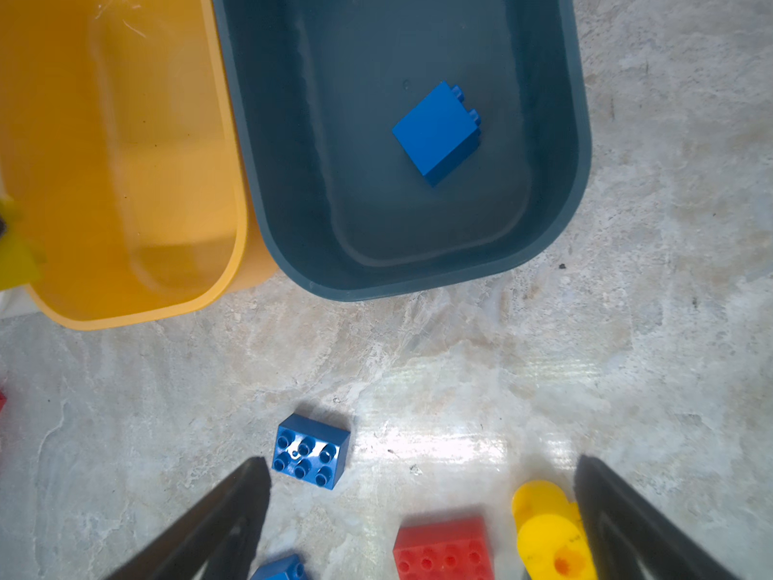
Prompt: Would tapping the teal tub located at <561, 201> from the left move it closer to the middle of the image?
Response: No

Prompt: If the loose blue brick located at <312, 450> were shoved straight away from the red brick located at <442, 550>, which way would it slide in the camera's view, right or left?
Response: Left

Prompt: In image terms, which way, right or left, should the gripper shift to go from the red brick located at <442, 550> over to the loose blue brick located at <312, 450>?
Response: Left

Prompt: Using the usual image convention with the origin at the top-left corner, which has a smaller row index: the loose blue brick located at <312, 450> or the red brick located at <442, 550>?
Response: The loose blue brick

